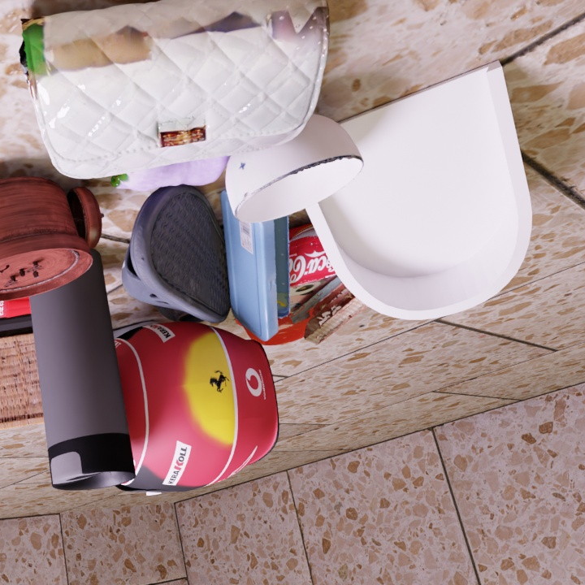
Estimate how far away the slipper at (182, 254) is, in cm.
75.5
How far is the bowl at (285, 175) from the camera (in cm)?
61.8
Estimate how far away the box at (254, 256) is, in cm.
77.7
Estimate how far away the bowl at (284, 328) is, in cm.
109.6
